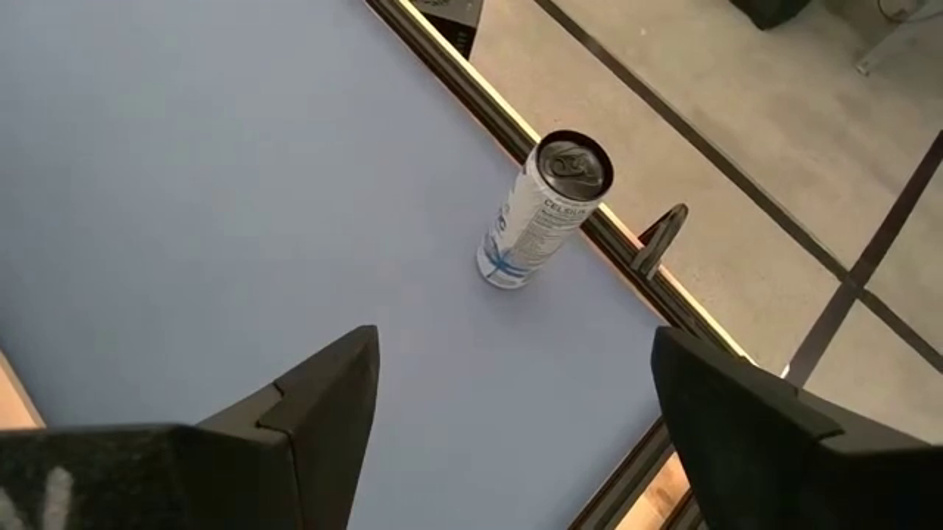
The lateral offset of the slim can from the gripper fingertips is 29 mm right.
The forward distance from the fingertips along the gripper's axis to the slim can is 216 mm.
